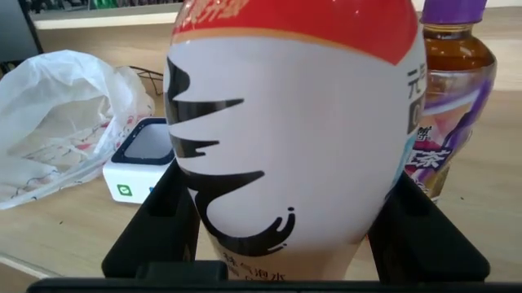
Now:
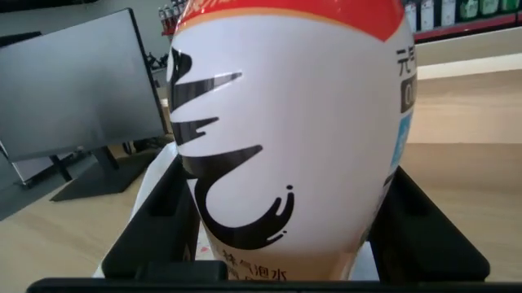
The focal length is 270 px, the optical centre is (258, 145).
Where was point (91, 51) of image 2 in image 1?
out of view
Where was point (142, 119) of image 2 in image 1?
[17, 40]
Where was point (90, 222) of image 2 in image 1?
out of view
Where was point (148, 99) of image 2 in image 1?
[21, 20]
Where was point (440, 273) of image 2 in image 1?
on the gripper
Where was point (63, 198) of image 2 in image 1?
out of view
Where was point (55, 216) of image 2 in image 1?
out of view
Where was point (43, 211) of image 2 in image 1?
out of view
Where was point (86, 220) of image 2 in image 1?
out of view
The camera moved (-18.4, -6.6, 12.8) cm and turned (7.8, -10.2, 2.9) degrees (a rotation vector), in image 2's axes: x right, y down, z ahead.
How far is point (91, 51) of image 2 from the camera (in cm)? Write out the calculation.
Match in image 1: out of view, so can't triangulate
Depth ≈ 60.3 cm
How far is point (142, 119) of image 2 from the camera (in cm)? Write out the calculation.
Match in image 1: (17, 40)
Lens distortion: small
Without the rotation = (17, 40) rotated by (-7.8, 10.2, -2.9) degrees = (96, 100)
Parallax in x = 96 - 142 = -46 px
Pixels from centre = 96 - 258 = -162 px
Depth = (focal length × move right - pixels from centre × move ahead) / parallax = (270 × (-18.4) - (-162) × 12.8) / (-46) = (-4968 - (-2073.6)) / (-46) = -2894.4 / (-46) = 62.9 cm
